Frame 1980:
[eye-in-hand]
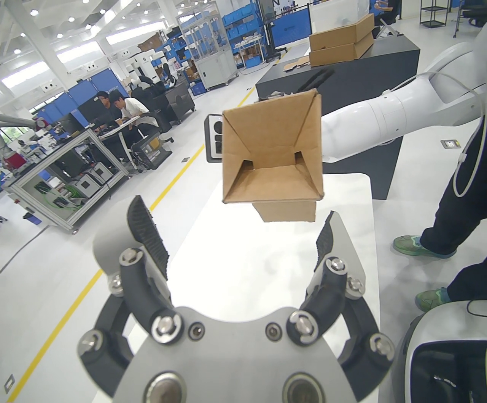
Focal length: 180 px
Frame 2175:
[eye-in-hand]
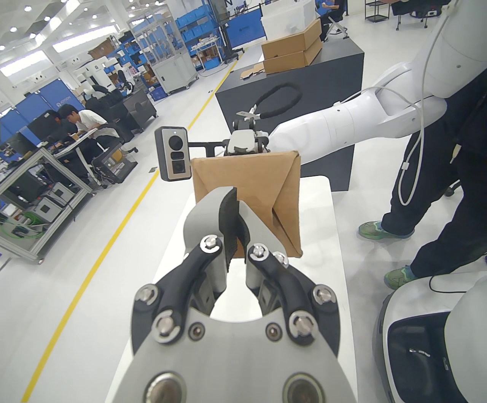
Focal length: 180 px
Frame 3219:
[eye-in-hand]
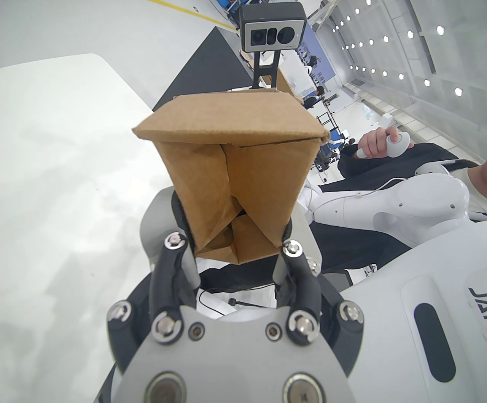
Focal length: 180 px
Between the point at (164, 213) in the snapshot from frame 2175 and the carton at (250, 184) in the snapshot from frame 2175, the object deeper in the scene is the point at (164, 213) in the snapshot from frame 2175.
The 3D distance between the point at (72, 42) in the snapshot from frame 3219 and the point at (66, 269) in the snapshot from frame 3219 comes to 1.80 metres.
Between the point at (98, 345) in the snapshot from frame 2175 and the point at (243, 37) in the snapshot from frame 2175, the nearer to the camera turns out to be the point at (98, 345) in the snapshot from frame 2175.
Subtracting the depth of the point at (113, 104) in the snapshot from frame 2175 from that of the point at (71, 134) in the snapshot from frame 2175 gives -1.23 metres.
